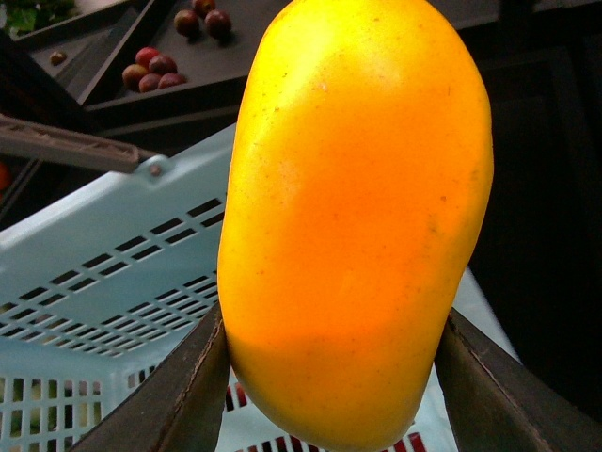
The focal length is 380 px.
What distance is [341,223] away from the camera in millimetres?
68

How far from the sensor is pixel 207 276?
0.319 metres

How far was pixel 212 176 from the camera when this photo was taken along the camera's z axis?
8.74 inches

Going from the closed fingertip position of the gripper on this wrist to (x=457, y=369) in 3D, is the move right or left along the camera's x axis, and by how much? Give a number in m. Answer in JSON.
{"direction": "right", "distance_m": 0.026}

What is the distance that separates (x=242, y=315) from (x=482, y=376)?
0.049m

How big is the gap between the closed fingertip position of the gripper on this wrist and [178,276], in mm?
218

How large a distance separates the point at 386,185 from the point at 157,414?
0.181 feet

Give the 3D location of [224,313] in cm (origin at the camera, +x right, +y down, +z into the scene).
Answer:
(-1.7, 1.8, 8.4)

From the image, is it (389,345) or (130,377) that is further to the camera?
(130,377)

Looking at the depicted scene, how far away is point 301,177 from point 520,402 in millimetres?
55

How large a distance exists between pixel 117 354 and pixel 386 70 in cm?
39.3

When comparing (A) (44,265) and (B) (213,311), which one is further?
(A) (44,265)

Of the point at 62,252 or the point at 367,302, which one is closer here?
the point at 367,302

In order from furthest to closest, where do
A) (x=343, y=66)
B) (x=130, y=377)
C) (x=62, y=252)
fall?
(x=130, y=377) > (x=62, y=252) > (x=343, y=66)

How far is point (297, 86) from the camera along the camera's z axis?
67 millimetres

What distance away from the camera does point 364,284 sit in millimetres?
70

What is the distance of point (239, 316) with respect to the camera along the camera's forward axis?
3.06 inches

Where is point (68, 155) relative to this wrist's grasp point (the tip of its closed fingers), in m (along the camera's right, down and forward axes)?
(-0.125, -0.060, 0.086)

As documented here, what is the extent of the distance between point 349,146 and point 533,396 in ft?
0.181

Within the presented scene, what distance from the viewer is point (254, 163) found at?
0.070 m

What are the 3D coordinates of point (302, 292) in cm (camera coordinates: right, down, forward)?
(0.0, 1.2, 7.1)

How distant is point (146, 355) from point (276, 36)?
0.377 metres

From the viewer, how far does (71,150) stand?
18.6cm

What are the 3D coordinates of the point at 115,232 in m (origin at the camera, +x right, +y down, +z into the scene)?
(-0.118, 0.001, 0.237)

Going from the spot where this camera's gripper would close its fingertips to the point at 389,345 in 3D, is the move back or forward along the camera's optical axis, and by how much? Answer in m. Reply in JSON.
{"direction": "back", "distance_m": 0.027}

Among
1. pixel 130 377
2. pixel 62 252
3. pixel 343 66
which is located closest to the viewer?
pixel 343 66

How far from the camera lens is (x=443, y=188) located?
6.8cm
